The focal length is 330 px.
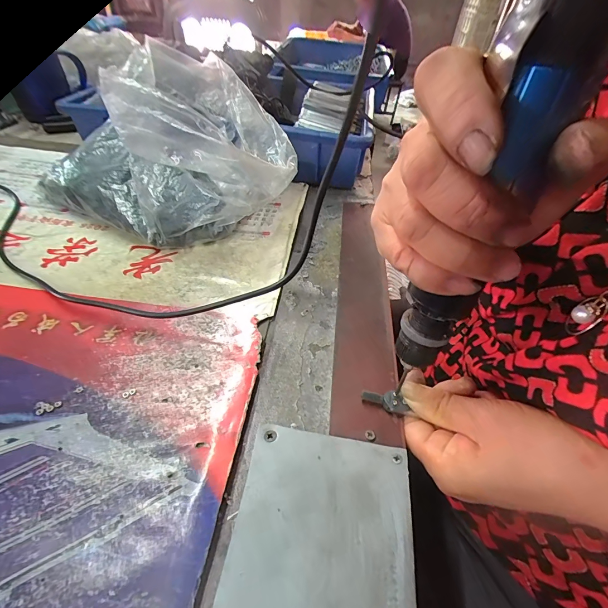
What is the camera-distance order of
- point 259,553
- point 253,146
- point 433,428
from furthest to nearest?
point 253,146
point 433,428
point 259,553

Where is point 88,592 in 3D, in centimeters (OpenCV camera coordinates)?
(-10.4, 13.9, 16.1)

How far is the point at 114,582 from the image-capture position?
16.4 cm

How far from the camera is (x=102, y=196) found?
1.171 feet

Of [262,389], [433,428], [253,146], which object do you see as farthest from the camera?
[253,146]

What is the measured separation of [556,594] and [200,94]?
58.3 centimetres

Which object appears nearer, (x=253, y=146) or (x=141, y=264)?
(x=141, y=264)

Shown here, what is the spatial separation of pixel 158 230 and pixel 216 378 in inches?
7.07

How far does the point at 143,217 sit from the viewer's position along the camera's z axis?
1.137 ft

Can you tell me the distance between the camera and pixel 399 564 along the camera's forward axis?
0.557ft

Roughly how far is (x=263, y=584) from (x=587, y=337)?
0.200 metres

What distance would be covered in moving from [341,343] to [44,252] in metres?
0.312

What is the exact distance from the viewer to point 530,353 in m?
0.189

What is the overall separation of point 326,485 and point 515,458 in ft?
0.334

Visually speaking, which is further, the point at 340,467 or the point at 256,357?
the point at 256,357

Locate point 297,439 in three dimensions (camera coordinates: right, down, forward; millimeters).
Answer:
(-4, 87, 213)

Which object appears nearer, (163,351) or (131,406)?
(131,406)

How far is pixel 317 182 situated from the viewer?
0.466 m

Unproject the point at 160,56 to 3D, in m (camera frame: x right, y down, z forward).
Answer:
(-0.164, -0.283, 0.380)

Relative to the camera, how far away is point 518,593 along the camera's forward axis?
0.838 ft

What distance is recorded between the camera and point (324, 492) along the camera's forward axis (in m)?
0.192

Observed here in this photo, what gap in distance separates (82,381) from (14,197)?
31.6 centimetres

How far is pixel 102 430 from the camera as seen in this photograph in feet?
0.709
